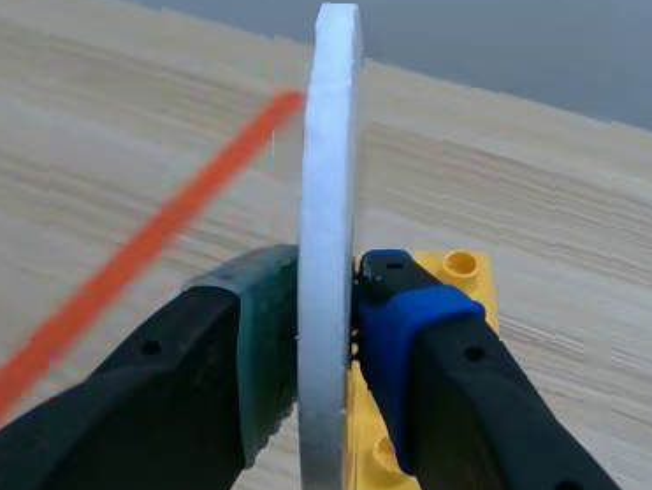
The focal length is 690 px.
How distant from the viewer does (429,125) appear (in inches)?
17.11

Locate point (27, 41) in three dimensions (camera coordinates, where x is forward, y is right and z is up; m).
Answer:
(0.507, -0.209, 0.144)

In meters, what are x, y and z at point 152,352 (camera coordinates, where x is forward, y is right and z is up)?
(0.090, -0.022, -0.014)

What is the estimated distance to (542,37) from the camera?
101.8 cm

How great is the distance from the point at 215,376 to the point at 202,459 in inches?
0.43

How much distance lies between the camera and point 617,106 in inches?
45.18

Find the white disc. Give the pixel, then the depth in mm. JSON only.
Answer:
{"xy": [336, 132], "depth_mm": 96}

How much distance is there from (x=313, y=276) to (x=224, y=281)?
0.017 m

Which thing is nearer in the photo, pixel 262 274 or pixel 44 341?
pixel 262 274

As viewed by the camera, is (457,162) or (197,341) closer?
(197,341)

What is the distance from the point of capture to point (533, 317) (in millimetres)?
320

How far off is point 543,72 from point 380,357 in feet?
3.473

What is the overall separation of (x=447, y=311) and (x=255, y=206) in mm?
288

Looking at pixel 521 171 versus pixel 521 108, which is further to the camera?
pixel 521 108

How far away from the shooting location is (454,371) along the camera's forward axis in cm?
8.2

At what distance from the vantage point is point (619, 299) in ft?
1.072

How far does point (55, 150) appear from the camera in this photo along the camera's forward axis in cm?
41.4

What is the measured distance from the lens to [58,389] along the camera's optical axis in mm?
294
